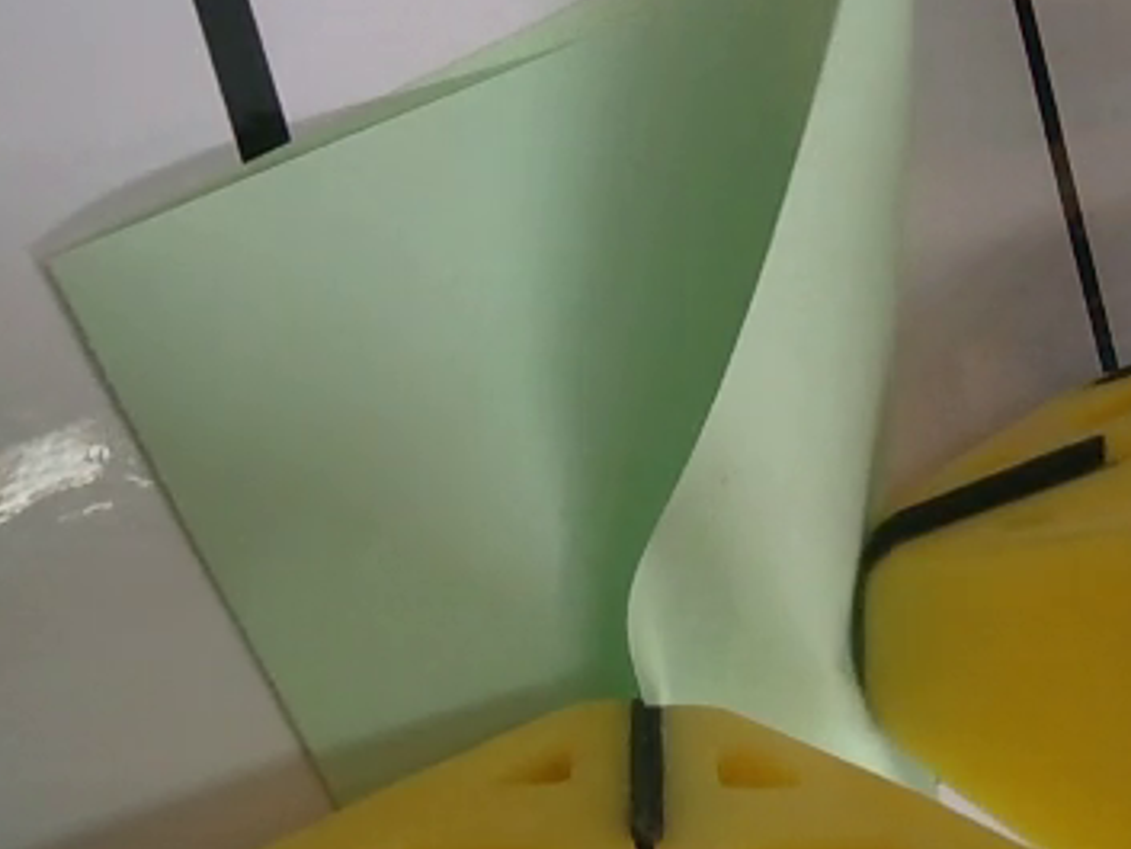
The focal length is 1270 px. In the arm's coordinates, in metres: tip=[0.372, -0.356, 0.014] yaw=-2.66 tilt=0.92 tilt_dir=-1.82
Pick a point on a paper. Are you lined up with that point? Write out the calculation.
Paper: pixel (478, 366)
Spot straight below the gripper: (591, 758)
Offset right in the picture ~ -0.012 m
Offset up in the picture ~ 0.030 m
Picture right, in the arm's axes = (cos(yaw), sin(yaw)) = (cos(-2.66), sin(-2.66)) = (-0.886, -0.463)
Picture up, in the arm's axes = (-sin(yaw), cos(yaw)) = (0.463, -0.886)
Move = offset right * picture right + offset up * picture up = -0.012 * (-0.886, -0.463) + 0.030 * (0.463, -0.886) = (0.025, -0.021) m
New position = tip + move = (0.372, -0.356) + (0.025, -0.021) = (0.397, -0.377) m
Distance to move = sqrt(0.025**2 + (-0.021)**2) = 0.033 m
Lined up (within 0.02 m)? 0.033 >= 0.02, so no
